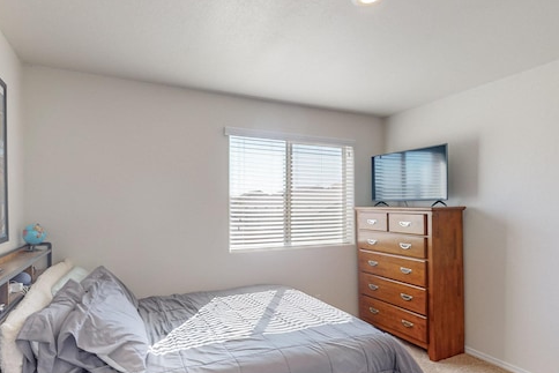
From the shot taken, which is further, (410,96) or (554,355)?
(410,96)

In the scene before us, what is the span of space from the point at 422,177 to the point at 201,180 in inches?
84.4

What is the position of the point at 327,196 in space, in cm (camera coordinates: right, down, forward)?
(56, 13, 391)

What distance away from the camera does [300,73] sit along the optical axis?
287cm

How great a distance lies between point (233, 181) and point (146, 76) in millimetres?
1181

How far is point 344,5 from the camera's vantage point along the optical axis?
1916 millimetres

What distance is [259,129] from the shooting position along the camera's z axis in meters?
3.54

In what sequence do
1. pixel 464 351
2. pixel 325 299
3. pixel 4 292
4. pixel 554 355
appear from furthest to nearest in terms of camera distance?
1. pixel 325 299
2. pixel 464 351
3. pixel 554 355
4. pixel 4 292

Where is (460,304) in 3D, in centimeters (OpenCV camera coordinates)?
(170, 111, 303)

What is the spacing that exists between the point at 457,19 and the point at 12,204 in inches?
122

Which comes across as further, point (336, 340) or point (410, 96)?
point (410, 96)

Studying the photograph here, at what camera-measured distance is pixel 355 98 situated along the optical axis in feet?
11.5

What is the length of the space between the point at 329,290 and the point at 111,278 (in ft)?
7.24

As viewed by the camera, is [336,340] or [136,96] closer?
[336,340]

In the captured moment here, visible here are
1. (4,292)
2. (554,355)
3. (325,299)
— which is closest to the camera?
(4,292)

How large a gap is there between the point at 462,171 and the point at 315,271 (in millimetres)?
1810

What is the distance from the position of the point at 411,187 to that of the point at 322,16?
202cm

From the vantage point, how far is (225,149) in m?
3.38

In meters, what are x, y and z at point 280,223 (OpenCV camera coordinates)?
(0.01, 0.40, 3.63)

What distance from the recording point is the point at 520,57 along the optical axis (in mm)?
2473

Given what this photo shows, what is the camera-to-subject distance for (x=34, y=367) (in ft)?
4.86

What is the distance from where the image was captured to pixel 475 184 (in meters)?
3.07

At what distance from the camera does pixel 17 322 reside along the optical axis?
60.2 inches
